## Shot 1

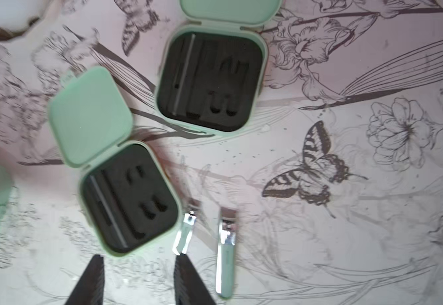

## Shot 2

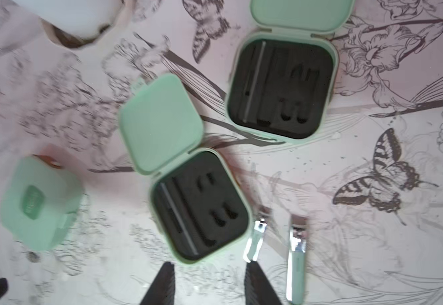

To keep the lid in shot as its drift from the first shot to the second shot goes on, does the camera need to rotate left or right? right
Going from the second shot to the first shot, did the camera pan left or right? right
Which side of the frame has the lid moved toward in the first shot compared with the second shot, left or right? left
